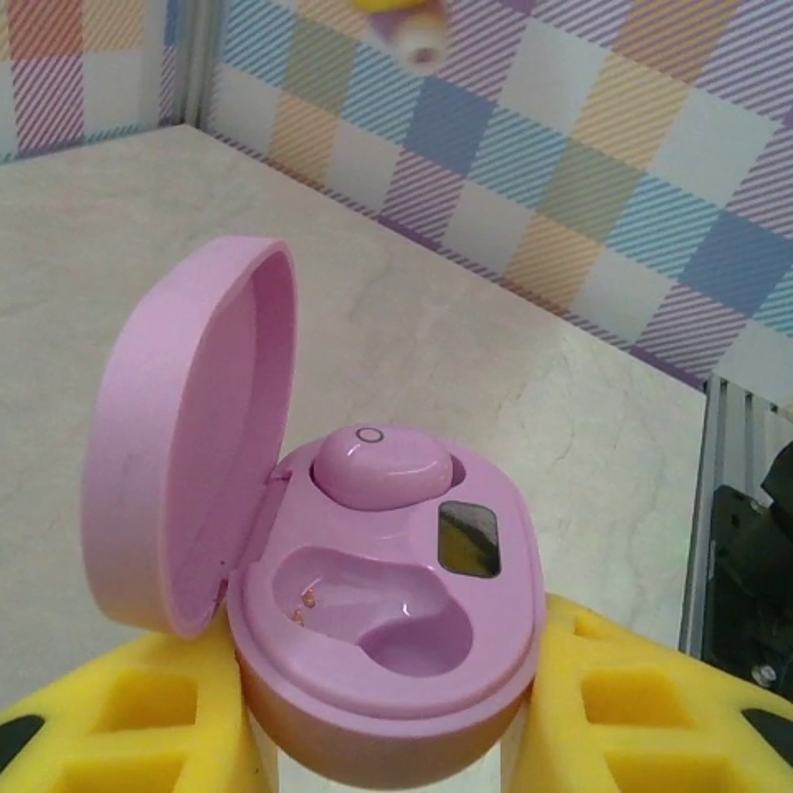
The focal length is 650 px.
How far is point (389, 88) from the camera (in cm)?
74.9
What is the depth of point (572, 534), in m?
0.470
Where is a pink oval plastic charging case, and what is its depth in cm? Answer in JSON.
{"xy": [372, 560], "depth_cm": 8.0}
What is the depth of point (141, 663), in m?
0.069
